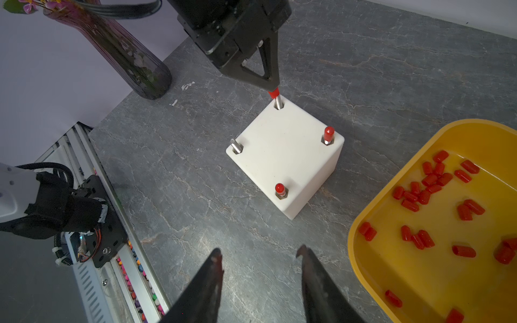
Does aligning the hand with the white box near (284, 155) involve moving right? yes
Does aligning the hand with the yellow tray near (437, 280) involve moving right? yes
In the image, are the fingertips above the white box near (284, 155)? No.
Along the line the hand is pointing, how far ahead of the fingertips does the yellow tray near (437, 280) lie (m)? Roughly 0.077 m ahead of the tips.
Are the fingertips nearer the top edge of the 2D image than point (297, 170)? No.
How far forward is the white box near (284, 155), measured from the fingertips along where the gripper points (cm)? 13.5 cm or so.
